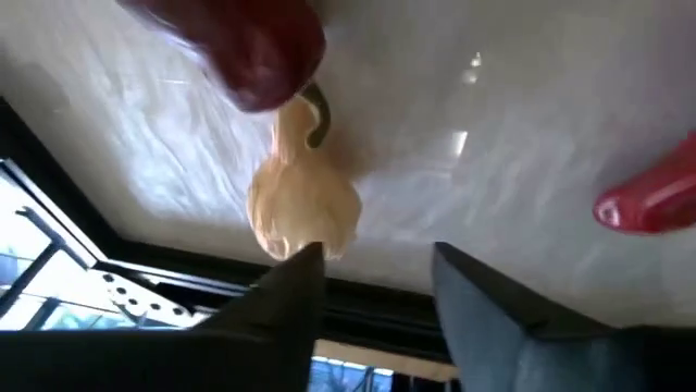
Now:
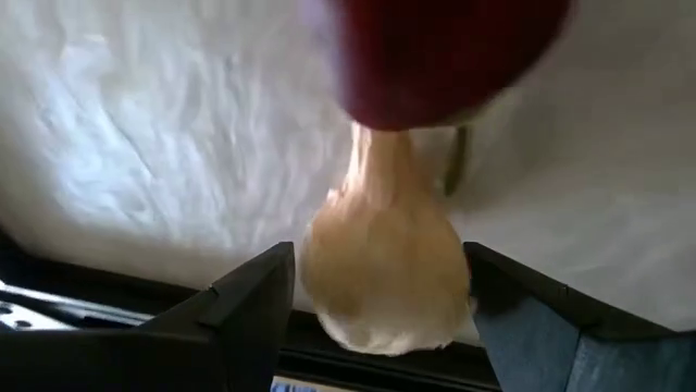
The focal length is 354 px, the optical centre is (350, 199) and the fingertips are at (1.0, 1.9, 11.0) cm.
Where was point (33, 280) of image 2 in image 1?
[123, 254]
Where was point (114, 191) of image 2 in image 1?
[165, 182]
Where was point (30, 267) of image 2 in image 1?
[121, 245]
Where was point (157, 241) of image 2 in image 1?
[196, 217]
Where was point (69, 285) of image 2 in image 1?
[145, 257]
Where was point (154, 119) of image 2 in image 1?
[177, 129]
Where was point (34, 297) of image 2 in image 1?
[124, 267]
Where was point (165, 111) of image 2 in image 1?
[182, 123]
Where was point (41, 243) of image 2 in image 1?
[127, 227]
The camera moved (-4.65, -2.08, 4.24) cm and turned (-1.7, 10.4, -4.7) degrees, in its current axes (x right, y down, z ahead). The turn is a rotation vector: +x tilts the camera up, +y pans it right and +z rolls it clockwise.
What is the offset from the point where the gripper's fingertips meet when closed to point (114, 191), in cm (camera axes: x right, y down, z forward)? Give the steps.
Match in image 1: (165, 182)
Lens distortion: small
With the camera's turn undone = (165, 182) rotated by (1.7, -10.4, 4.7) degrees = (76, 149)
Shift in y = 149 - 191 = -42 px
Pixels from centre = 149 - 199 = -50 px
Depth = (focal length × move down - pixels from centre × move ahead) / shift = (354 × (-2.08) - (-50) × 4.24) / (-42) = (-736.32 - (-212)) / (-42) = -524.32 / (-42) = 12.5 cm
Right of the camera = (x - centre x) × depth / focal length = (114 - 350) × 12.5 / 354 = -8.3 cm
Down from the camera = (y - centre y) × depth / focal length = (191 - 199) × 12.5 / 354 = -0.3 cm
Offset = (right, down, depth) - fingertips = (-8.3, -0.3, 12.5) - (1.0, 1.9, 11.0) = (-9.3, -2.2, 1.5) cm
Between the fingers? no
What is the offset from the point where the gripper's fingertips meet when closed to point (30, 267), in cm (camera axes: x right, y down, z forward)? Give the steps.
Match in image 1: (121, 245)
Lens distortion: small
With the camera's turn undone = (121, 245) rotated by (1.7, -10.4, 4.7) degrees = (14, 216)
Shift in y = 216 - 267 = -51 px
Pixels from centre = 216 - 199 = 17 px
Depth = (focal length × move down - pixels from centre × move ahead) / shift = (354 × (-2.08) - 17 × 4.24) / (-51) = (-736.32 - 72.08) / (-51) = -808.4 / (-51) = 15.9 cm
Right of the camera ≈ -14.6 cm
Down from the camera ≈ 3.1 cm
Offset = (right, down, depth) - fingertips = (-14.6, 3.1, 15.9) - (1.0, 1.9, 11.0) = (-15.6, 1.2, 4.9) cm
Between the fingers? no
